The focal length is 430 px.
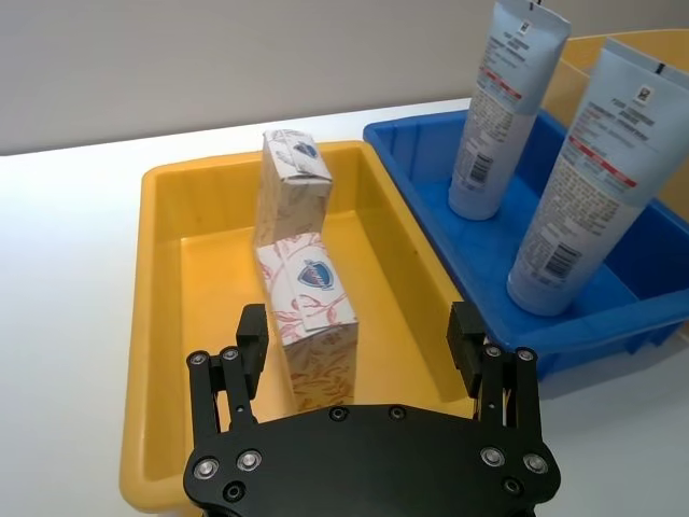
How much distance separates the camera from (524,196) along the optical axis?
0.411 metres

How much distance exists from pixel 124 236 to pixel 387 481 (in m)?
0.338

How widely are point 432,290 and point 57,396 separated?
0.800 ft

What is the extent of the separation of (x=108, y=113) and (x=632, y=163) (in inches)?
18.11

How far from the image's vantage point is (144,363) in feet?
0.679

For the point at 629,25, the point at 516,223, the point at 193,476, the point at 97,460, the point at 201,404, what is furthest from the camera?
the point at 629,25

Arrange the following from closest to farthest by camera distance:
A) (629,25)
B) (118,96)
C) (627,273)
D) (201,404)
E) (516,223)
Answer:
(201,404), (627,273), (516,223), (118,96), (629,25)

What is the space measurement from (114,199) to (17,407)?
19.9cm

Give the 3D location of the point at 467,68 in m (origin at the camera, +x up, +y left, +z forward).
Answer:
(0.247, -0.160, 0.544)

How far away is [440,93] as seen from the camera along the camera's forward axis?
55.6cm

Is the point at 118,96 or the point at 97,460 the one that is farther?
the point at 118,96

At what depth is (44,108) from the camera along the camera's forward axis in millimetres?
408

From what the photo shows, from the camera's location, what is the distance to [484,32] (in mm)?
518

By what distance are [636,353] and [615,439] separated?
7.3 cm

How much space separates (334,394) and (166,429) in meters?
0.088

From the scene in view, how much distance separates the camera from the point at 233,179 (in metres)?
0.332

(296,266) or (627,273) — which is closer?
(296,266)

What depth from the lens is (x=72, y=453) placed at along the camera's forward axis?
24.3 cm

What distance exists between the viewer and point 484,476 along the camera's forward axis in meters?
0.098

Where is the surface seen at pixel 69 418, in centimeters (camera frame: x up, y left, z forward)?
(-9.7, 16.8, 25.7)

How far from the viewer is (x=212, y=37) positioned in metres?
0.415

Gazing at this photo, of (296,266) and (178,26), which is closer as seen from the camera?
(296,266)

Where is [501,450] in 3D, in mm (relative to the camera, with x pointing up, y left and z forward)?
(-47, -39, 104)
